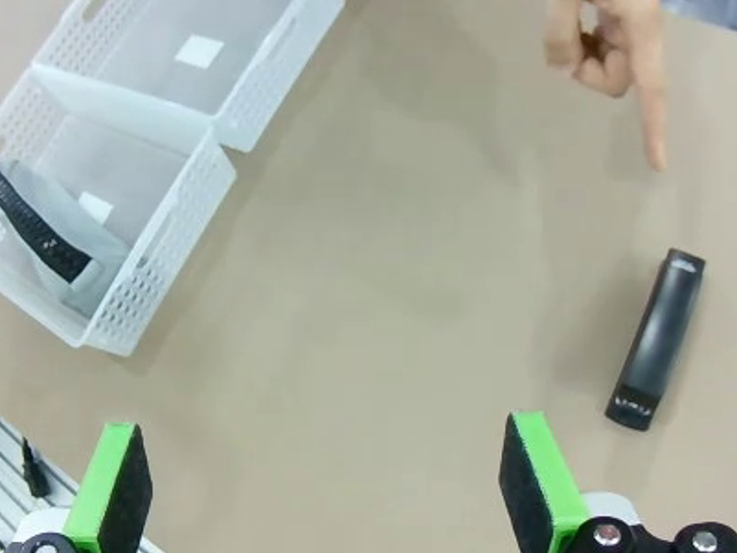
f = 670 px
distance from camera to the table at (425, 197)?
roughly 531 mm

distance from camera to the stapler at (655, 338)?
roughly 394 mm

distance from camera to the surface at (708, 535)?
roughly 102 mm

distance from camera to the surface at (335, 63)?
roughly 609 mm

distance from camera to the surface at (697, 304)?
roughly 440 mm

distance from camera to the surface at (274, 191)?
roughly 575 mm

